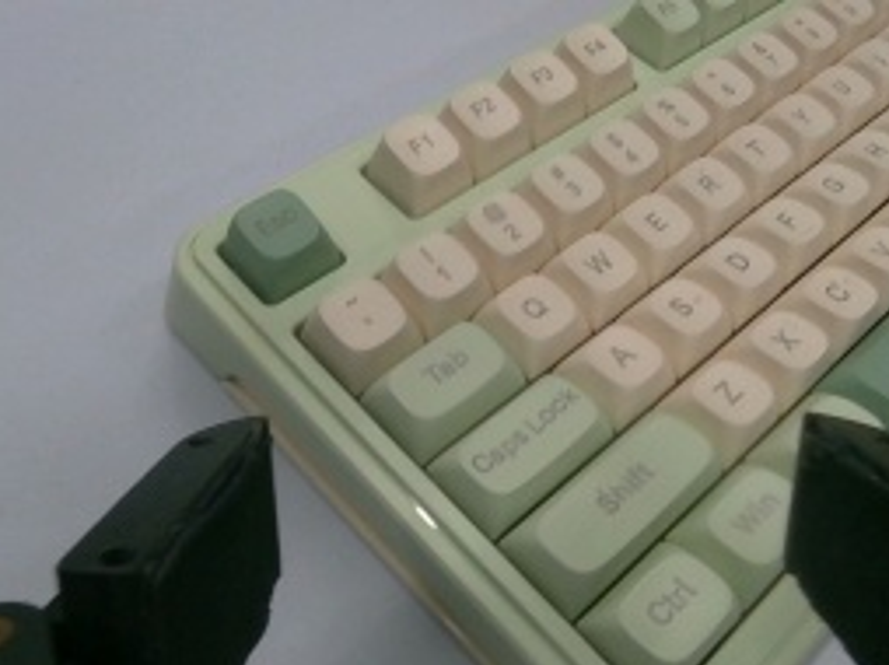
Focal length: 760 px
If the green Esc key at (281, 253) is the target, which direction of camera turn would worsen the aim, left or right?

right

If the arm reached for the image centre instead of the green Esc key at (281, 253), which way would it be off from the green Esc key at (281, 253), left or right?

right

